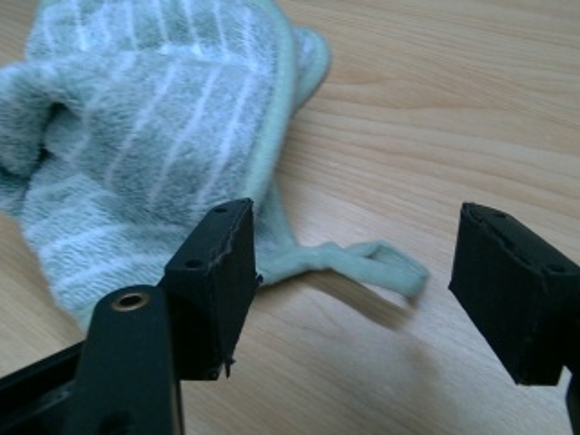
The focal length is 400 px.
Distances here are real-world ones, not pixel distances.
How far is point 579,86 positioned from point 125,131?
0.676 feet

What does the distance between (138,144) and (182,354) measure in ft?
0.261

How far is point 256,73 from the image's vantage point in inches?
5.60

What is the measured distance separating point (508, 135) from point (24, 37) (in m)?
0.293

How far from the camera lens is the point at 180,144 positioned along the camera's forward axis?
0.132 metres

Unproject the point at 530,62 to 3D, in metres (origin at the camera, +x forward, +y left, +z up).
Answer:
(0.198, -0.127, 0.082)

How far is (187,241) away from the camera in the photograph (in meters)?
0.080

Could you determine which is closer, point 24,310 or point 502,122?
point 24,310

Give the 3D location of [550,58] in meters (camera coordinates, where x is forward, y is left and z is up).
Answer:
(0.198, -0.139, 0.085)

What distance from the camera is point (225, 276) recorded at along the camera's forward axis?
3.06 inches

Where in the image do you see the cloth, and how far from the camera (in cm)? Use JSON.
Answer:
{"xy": [136, 136], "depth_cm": 13.1}

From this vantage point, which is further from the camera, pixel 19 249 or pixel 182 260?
pixel 19 249

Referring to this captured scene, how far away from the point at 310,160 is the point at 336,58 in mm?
78

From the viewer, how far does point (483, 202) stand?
149 mm

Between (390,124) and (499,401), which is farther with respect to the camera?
(390,124)

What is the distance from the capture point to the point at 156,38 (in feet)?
0.483

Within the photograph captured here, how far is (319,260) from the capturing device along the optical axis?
139 mm

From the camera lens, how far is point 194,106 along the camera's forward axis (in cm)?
13.6
